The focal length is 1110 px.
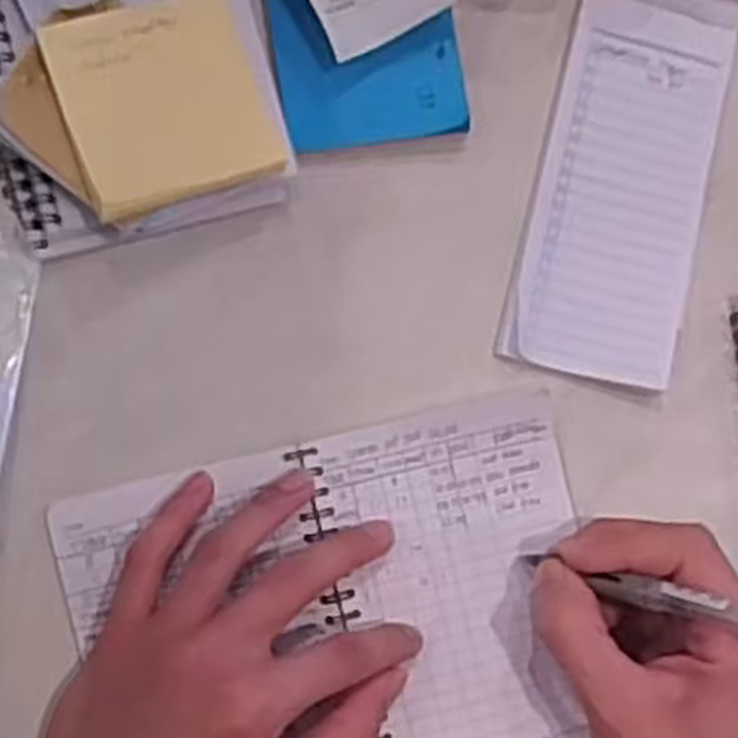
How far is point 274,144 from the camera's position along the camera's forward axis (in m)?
0.45

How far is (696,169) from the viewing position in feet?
1.64

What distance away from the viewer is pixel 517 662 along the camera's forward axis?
0.45m

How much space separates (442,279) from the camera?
0.48 metres

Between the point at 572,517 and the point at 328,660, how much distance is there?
0.434ft

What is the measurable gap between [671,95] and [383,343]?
163 mm

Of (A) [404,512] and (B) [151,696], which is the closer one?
(B) [151,696]

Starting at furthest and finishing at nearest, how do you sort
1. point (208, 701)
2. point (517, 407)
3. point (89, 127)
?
point (517, 407) → point (89, 127) → point (208, 701)

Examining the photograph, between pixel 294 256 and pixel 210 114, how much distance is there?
0.229 ft

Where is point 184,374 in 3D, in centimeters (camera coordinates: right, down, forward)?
(-7.7, 0.2, 46.1)

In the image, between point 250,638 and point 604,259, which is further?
point 604,259

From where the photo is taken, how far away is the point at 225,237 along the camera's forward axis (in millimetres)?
469

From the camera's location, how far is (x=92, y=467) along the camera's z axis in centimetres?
44.4

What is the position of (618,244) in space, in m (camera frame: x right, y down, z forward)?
(0.104, -0.051, 0.492)

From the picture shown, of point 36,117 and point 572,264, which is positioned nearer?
point 36,117

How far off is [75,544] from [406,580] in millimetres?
134

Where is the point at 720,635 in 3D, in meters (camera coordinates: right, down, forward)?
(0.124, 0.095, 0.401)

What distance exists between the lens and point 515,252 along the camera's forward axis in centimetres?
48.5

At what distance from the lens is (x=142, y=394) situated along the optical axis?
1.497 feet

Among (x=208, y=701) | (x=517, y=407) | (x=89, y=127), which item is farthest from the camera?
(x=517, y=407)

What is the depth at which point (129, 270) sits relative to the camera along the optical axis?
459 millimetres

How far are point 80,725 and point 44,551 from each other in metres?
0.07

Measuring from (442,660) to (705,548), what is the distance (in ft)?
0.36
